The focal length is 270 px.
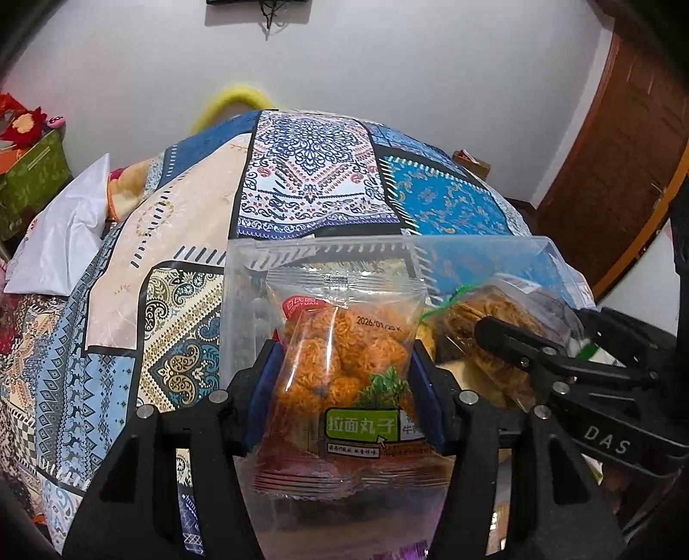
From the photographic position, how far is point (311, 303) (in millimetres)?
108

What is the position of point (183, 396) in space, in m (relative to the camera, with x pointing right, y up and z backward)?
(-0.117, -0.086, -0.152)

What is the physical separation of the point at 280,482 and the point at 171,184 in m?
0.332

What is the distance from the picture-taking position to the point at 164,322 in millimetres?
177

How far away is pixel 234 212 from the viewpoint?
9.10 inches

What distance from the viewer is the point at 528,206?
1.746 meters

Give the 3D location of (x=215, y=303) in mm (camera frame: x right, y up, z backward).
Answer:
(-106, -21, -199)

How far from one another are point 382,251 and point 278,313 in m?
0.145

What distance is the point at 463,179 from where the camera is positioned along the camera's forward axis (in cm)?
38.8

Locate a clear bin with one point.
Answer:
(241, 275)

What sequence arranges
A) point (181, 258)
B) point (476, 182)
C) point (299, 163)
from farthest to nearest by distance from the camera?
point (476, 182)
point (299, 163)
point (181, 258)

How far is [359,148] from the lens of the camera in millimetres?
327

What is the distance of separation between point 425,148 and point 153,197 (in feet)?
1.470

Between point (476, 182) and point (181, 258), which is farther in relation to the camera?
point (476, 182)

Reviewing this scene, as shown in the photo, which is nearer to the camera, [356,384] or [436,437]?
[436,437]

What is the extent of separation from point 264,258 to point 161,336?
0.125 meters

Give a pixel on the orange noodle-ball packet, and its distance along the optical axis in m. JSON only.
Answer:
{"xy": [344, 366], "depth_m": 0.094}

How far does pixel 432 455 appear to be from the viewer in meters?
0.083

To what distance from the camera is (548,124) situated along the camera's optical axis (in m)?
1.152
